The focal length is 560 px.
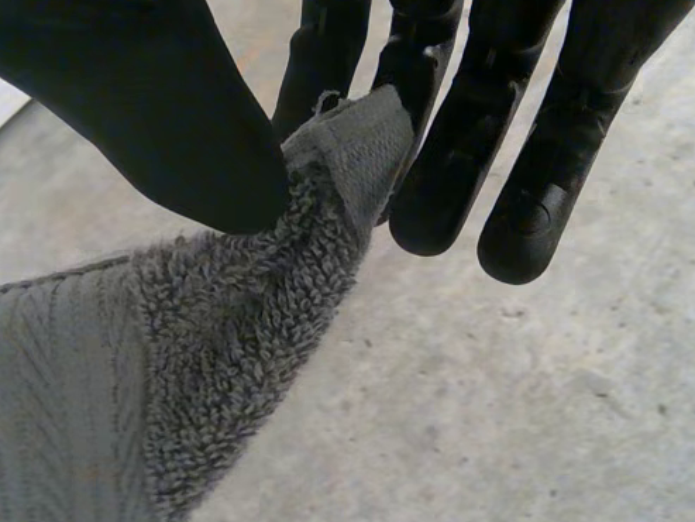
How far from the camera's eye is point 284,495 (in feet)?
2.115

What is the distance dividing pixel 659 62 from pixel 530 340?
40.1 cm

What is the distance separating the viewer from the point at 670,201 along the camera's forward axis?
66.4cm

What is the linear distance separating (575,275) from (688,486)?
0.823ft

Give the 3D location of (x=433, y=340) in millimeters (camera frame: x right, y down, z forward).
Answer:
(103, 96, 666)

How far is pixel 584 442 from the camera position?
609mm

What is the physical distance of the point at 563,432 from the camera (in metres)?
0.615

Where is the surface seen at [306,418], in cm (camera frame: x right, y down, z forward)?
(-4.9, 18.9, 66.6)

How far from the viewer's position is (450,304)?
675mm

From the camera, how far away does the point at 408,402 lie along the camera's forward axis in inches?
25.63

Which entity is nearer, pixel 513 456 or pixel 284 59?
pixel 513 456

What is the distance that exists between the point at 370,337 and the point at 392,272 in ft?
0.281

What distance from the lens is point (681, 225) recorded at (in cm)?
65.5

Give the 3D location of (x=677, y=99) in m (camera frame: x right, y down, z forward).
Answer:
(0.415, -0.203, 0.697)

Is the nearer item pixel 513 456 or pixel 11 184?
pixel 513 456

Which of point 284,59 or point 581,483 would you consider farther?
point 284,59

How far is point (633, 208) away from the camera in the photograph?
0.670 metres

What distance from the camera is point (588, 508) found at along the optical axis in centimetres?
59.1

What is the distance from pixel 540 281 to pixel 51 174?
710 millimetres

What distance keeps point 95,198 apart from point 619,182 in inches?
27.94

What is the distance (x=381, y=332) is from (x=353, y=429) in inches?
4.72
